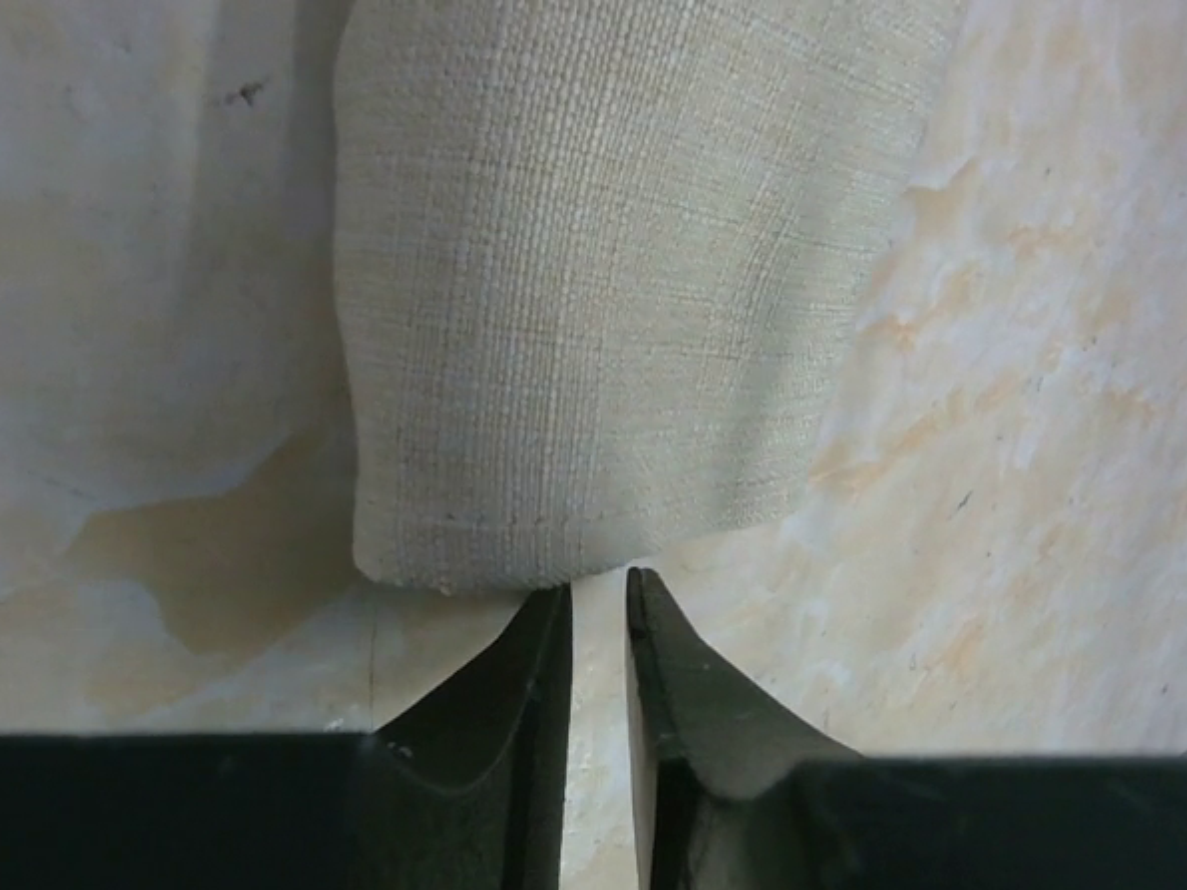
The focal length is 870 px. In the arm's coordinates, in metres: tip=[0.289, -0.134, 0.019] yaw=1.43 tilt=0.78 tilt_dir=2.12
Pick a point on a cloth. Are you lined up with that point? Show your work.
Cloth: pixel (629, 160)
Going straight down, the gripper lands at: (575, 575)
Offset right in the picture ~ -0.006 m, ignoring height (the point only appears right of the landing spot because of the viewpoint)
Offset up in the picture ~ 0.071 m
Picture right, in the arm's axes = (cos(yaw), sin(yaw)) = (cos(1.43), sin(1.43)) = (0.140, 0.990)
Picture up, in the arm's axes = (-sin(yaw), cos(yaw)) = (-0.990, 0.140)
Move = offset right * picture right + offset up * picture up = -0.006 * (0.140, 0.990) + 0.071 * (-0.990, 0.140) = (-0.071, 0.004) m
Goal = tip + move = (0.289, -0.134) + (-0.071, 0.004) = (0.218, -0.130) m
Distance to move = sqrt((-0.071)**2 + 0.004**2) = 0.071 m
Lined up (within 0.02 m)? 0.071 >= 0.02, so no
